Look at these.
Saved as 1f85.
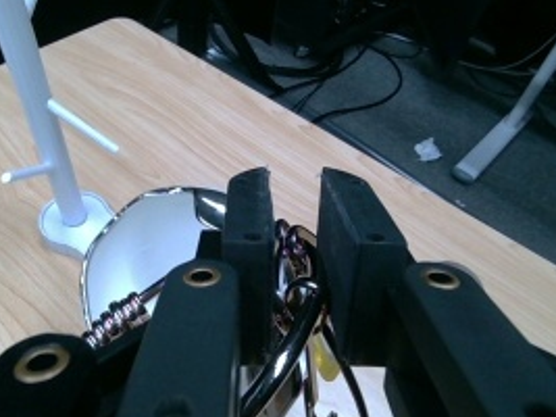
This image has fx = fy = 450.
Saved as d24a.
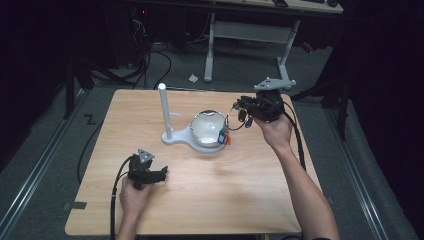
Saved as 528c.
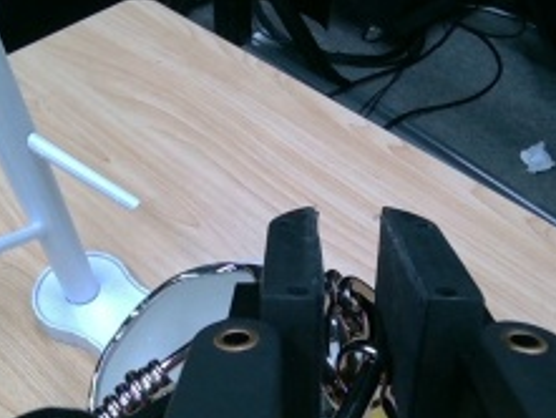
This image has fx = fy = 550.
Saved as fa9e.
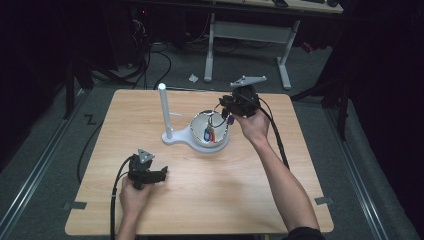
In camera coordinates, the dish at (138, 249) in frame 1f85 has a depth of 0.315 metres.
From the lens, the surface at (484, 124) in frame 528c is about 1.435 metres away.
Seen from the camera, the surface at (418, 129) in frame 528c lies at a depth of 1.420 metres.
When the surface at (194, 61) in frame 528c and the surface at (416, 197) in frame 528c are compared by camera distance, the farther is the surface at (194, 61) in frame 528c.
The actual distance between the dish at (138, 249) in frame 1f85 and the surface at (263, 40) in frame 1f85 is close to 1.590 metres.
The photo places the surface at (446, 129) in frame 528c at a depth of 1.420 metres.
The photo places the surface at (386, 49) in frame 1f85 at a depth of 1.818 metres.
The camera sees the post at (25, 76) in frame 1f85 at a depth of 0.264 metres.
